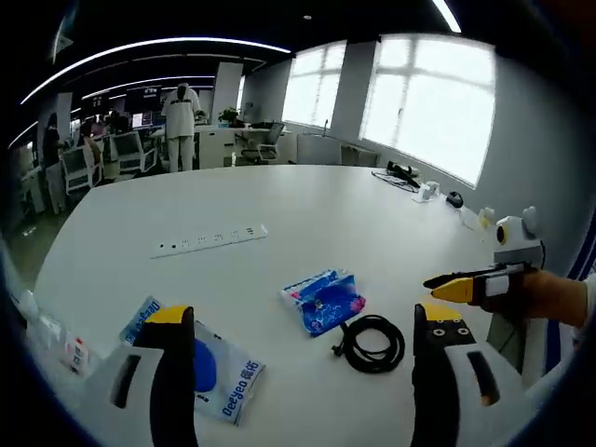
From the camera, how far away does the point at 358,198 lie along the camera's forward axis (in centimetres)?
82.5

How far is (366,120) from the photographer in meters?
2.475

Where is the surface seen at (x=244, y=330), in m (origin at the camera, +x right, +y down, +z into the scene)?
(-0.091, 0.166, 0.258)

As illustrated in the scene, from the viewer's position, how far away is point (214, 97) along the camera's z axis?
14.289 feet

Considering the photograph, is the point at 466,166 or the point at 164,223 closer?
the point at 164,223

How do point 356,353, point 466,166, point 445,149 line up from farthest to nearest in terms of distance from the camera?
point 445,149
point 466,166
point 356,353

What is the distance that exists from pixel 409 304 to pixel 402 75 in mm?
2770

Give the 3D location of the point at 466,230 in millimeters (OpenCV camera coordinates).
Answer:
(868, 48, 785)

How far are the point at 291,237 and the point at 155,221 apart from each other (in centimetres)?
39.2

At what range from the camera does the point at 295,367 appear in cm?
22.0

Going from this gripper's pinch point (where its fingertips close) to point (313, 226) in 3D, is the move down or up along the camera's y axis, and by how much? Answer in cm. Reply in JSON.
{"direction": "up", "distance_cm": 3.6}

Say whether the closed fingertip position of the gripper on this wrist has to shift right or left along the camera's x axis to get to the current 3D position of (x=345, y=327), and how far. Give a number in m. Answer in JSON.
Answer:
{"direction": "right", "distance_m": 0.068}

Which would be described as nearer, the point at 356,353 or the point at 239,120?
the point at 356,353

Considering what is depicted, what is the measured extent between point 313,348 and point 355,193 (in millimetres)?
743

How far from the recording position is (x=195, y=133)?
7.855 feet

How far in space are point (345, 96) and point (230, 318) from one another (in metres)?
3.300

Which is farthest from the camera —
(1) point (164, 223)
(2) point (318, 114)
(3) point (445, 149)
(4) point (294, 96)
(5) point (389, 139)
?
(4) point (294, 96)

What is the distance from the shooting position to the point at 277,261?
16.20 inches

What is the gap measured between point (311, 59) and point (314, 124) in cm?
161.0

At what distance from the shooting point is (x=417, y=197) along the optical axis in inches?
42.16

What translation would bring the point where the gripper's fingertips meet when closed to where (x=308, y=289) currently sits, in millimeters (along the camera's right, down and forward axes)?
(12, 74, 224)

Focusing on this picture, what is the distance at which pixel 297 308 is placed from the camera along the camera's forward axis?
0.944ft

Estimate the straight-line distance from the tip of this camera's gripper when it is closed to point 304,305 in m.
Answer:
0.181

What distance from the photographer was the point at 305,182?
882 mm

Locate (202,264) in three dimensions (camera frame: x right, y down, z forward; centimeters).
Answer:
(-20.7, 8.7, 35.7)

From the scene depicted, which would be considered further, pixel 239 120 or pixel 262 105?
pixel 262 105

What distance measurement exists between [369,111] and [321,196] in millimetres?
2371
